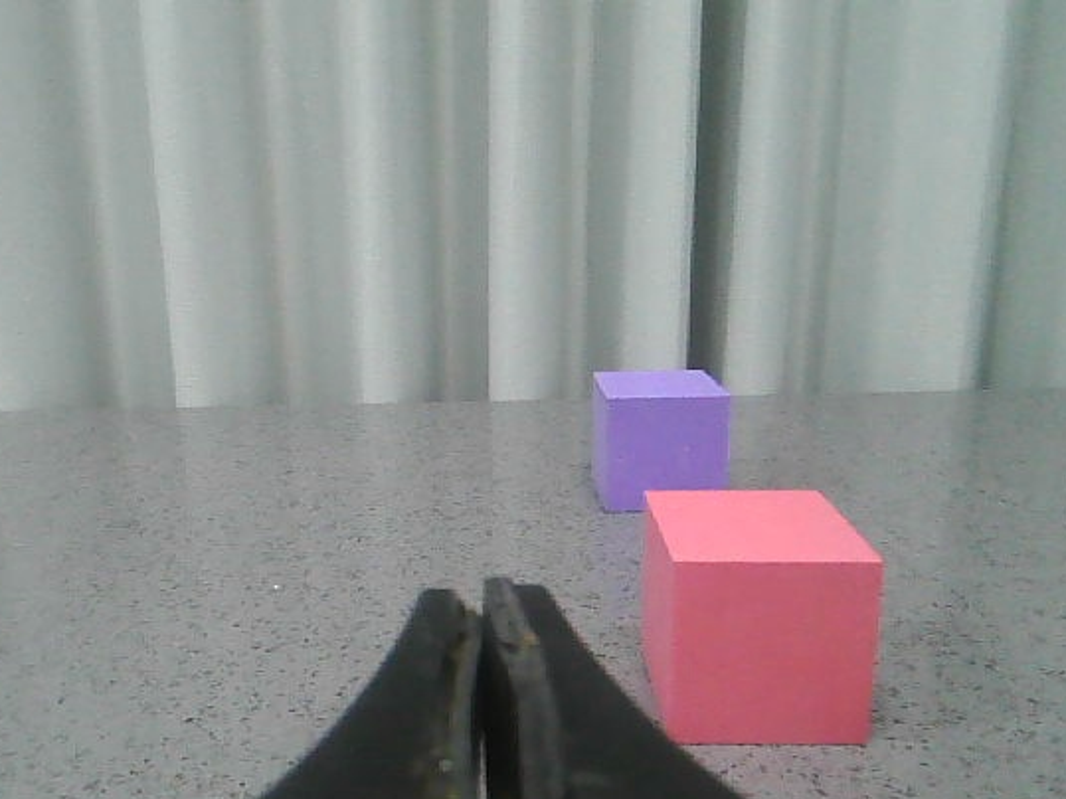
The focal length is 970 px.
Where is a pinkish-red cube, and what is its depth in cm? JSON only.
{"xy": [758, 616], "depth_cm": 28.5}
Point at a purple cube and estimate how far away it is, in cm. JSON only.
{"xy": [659, 438], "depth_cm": 47.9}
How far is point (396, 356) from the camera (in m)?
0.718
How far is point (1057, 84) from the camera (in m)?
0.693
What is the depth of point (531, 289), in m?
0.707
